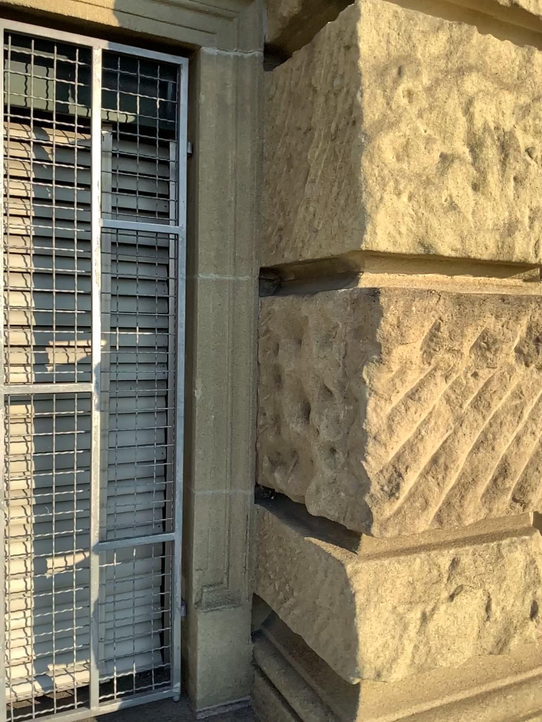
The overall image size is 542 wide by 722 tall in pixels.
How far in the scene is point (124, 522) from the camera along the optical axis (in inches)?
58.7

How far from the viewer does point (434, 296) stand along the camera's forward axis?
41.9 inches

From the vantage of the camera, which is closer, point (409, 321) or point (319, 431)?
point (409, 321)

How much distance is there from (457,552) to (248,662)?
604mm

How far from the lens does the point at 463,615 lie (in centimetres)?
114

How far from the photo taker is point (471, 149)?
3.70 feet

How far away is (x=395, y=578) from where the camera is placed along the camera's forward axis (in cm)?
109

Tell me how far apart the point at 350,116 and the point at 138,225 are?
60 centimetres

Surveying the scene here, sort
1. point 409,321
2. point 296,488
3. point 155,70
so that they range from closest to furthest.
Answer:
point 409,321 < point 296,488 < point 155,70

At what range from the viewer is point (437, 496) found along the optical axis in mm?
1095

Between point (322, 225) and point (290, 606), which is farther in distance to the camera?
point (290, 606)

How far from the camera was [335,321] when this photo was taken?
111 cm

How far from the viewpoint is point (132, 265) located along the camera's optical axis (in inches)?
56.4

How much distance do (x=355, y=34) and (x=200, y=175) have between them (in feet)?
1.60

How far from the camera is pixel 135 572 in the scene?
4.97 ft

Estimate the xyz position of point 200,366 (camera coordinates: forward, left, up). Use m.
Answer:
(1.42, 0.17, -0.03)

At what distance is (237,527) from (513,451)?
0.65m

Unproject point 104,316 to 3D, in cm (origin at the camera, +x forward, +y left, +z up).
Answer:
(136, 38, 8)

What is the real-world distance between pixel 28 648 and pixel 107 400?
2.01ft

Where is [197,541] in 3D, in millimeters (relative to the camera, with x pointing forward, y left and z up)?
(1438, 174, -453)

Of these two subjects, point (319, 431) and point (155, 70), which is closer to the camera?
point (319, 431)

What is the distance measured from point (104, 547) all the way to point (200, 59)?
1.18 m

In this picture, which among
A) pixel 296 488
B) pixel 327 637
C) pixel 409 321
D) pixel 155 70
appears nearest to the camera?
pixel 409 321
